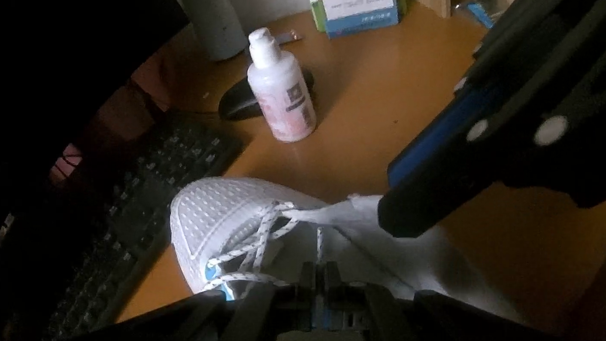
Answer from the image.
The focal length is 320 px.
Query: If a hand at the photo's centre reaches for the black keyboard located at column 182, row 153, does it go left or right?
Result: Left
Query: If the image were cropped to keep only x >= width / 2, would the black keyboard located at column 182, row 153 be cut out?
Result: Yes
